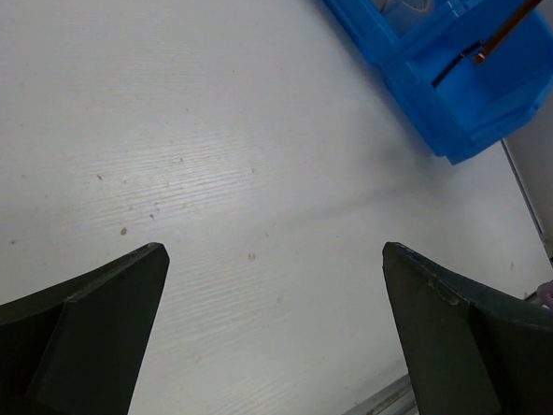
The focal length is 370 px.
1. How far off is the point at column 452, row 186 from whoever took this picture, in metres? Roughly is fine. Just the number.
0.48
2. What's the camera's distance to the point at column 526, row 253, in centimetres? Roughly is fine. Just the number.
51
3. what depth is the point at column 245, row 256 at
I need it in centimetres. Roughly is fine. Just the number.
32
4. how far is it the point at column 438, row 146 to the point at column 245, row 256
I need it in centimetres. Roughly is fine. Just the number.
30
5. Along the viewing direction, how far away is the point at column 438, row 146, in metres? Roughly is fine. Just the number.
0.46
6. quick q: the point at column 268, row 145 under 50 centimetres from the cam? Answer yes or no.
yes
